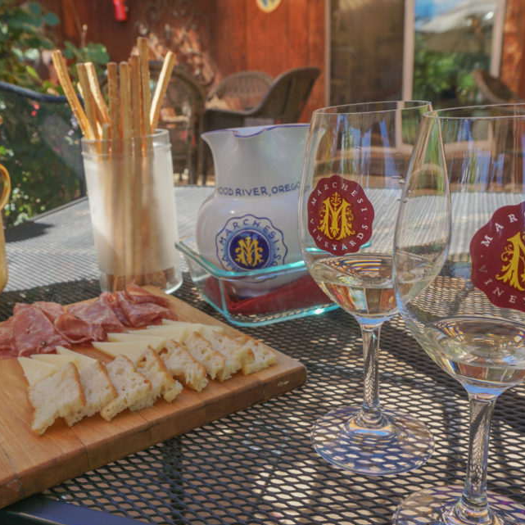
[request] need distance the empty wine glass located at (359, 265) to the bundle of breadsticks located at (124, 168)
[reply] Approx. 25.1 cm
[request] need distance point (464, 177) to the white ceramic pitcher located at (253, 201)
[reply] Approx. 24.9 cm
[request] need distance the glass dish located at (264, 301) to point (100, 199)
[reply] Approx. 16.9 cm
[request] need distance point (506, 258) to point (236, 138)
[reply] Approx. 27.9 cm
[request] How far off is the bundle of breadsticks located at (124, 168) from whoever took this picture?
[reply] Approx. 60.6 cm
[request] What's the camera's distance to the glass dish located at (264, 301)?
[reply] Approx. 56.8 cm
